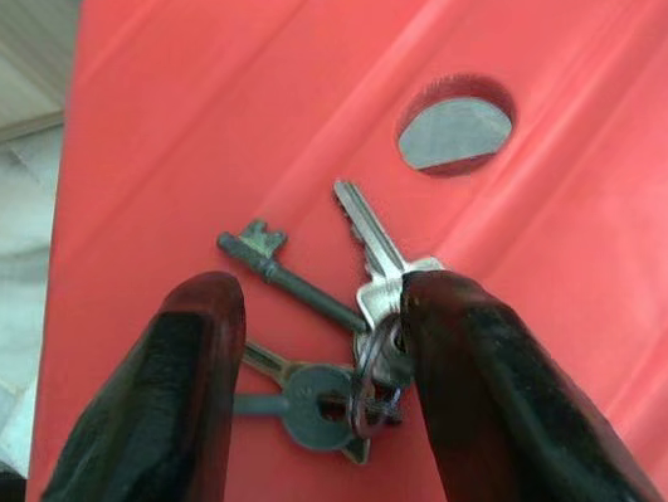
Give me the range from the camera to the spot at pixel <467, 249>. Report lengths in cm. Leave out the unit.
11.4

Which object has the greater depth, the spot at pixel <117, 112> or the spot at pixel <585, 342>?
spot at pixel <117, 112>

What distance is the spot at pixel <378, 442> from the camera at (cm)? Leave out the unit.
10.2

